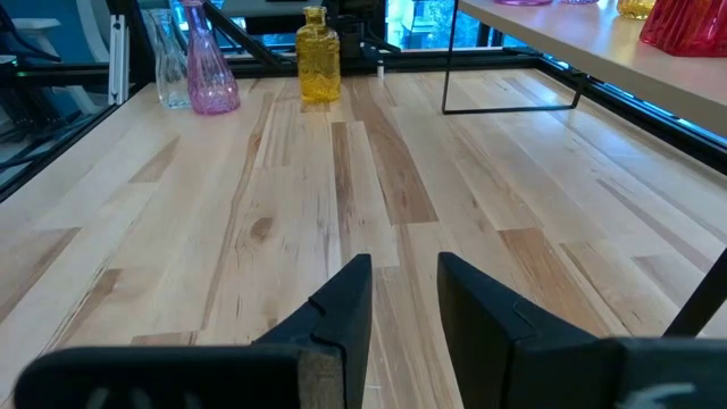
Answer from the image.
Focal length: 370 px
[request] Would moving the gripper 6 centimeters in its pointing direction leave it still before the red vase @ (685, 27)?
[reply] Yep.
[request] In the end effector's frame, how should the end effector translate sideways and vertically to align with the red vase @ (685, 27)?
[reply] Shift 17.2 centimeters to the right and 7.8 centimeters up.
